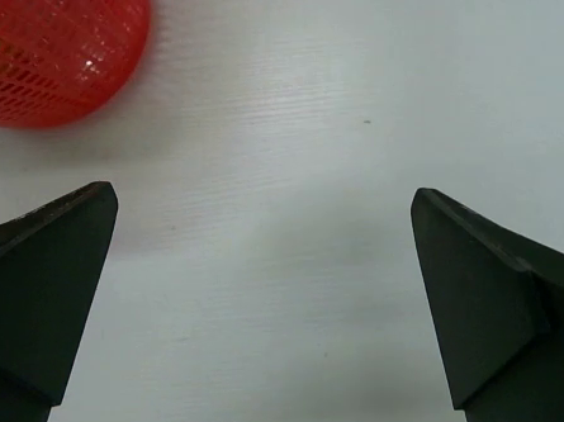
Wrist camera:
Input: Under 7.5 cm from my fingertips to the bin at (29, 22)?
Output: No.
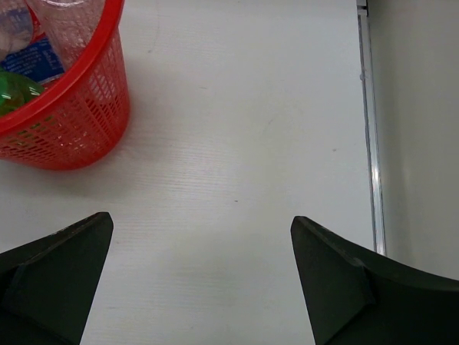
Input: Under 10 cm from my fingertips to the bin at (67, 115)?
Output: No.
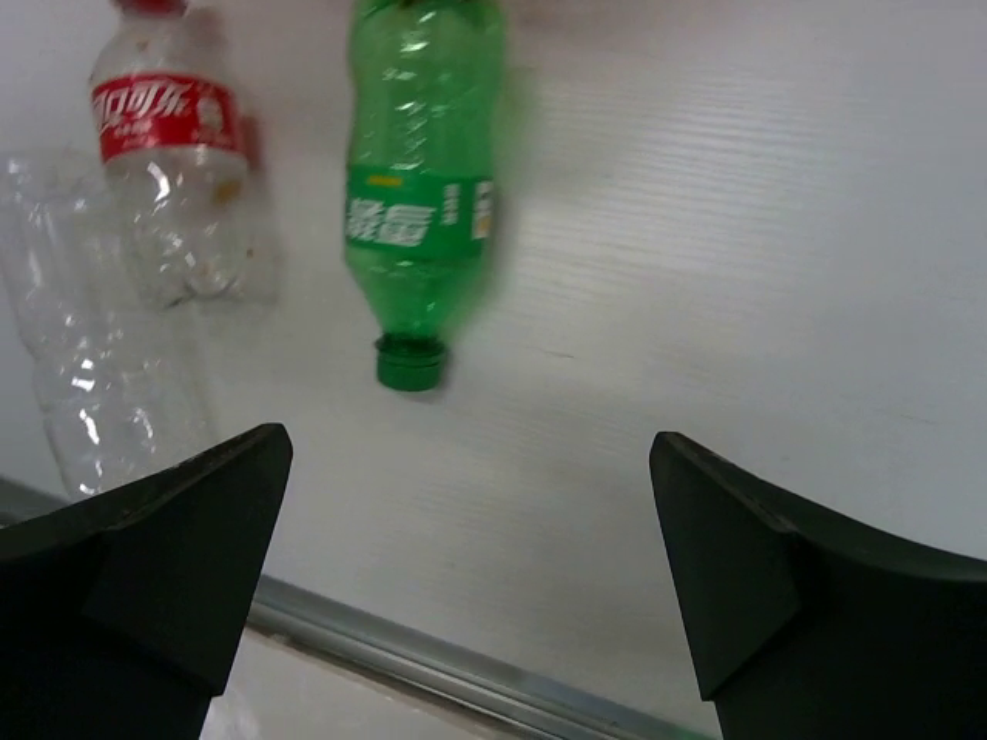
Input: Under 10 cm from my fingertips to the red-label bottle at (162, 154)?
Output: No.
